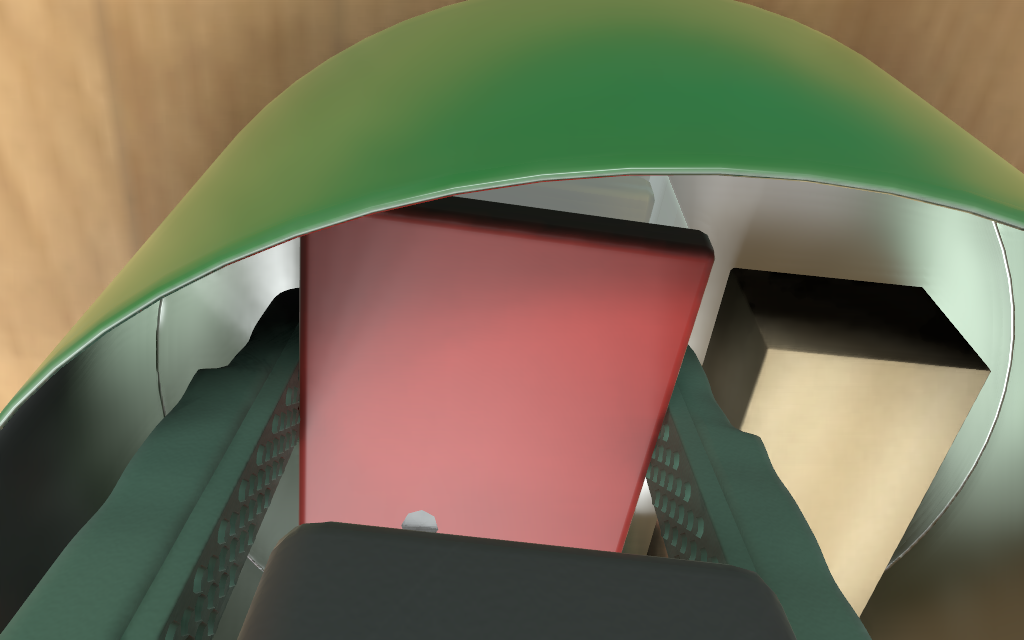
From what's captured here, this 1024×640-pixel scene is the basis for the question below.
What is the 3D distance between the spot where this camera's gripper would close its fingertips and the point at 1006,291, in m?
0.110

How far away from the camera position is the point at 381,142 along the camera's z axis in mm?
86

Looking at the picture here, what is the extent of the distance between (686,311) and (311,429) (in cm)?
6.6

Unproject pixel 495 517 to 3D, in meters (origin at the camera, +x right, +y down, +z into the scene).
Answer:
(-0.003, 0.037, 0.150)

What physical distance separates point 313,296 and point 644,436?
60mm

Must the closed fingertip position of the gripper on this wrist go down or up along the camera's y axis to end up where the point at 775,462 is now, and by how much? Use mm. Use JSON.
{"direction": "down", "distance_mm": 21}

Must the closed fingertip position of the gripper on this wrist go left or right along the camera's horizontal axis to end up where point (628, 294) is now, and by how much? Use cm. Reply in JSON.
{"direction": "right", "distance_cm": 2.4}

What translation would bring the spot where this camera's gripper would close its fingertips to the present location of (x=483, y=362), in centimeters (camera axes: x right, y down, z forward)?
(0.1, 0.1, -3.7)

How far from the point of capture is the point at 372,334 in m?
0.128

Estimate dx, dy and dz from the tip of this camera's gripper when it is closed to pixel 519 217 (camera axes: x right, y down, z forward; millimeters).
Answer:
(7, -21, -48)

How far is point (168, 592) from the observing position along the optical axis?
85 mm

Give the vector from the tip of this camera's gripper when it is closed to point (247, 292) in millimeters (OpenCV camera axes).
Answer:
(-50, -12, 3)

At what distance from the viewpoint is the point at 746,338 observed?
15.3 cm

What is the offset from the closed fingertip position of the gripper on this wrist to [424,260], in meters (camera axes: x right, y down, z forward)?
(-0.007, -0.015, -0.047)

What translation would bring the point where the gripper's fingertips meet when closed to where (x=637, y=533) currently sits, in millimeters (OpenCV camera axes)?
(38, 49, 41)

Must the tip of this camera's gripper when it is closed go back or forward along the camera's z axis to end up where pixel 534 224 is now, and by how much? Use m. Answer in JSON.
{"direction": "back", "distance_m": 0.049}

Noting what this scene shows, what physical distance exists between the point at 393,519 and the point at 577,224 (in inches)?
2.65

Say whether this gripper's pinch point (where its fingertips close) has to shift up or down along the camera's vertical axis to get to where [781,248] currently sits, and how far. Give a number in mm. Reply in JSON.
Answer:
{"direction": "up", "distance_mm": 20}

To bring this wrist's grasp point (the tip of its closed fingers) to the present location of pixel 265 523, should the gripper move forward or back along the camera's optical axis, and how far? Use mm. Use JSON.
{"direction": "forward", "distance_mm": 40}

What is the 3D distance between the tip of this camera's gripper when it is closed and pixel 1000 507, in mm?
124
